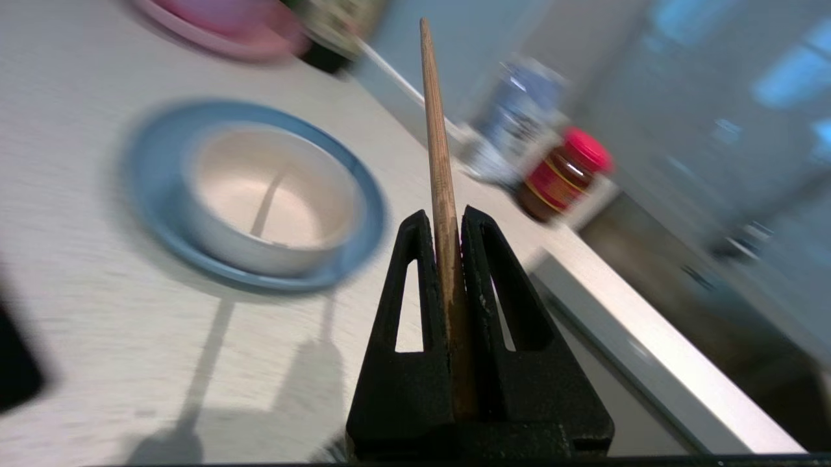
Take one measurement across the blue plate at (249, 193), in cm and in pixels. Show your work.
Actual size ~ 19.2 cm
Edge pixels: (130, 148), (378, 243)
Size in pixels = sqrt((378 - 130)**2 + (243 - 148)**2) = 266 px
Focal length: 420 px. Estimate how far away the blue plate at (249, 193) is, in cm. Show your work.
Distance = focal length * actual size / size in pixels = 420 * 19.2 / 266 = 30.3 cm
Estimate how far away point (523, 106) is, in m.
0.52
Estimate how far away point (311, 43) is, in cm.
56.6
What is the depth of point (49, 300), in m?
0.22
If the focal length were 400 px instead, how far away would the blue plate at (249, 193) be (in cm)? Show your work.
Distance = focal length * actual size / size in pixels = 400 * 19.2 / 266 = 28.9 cm
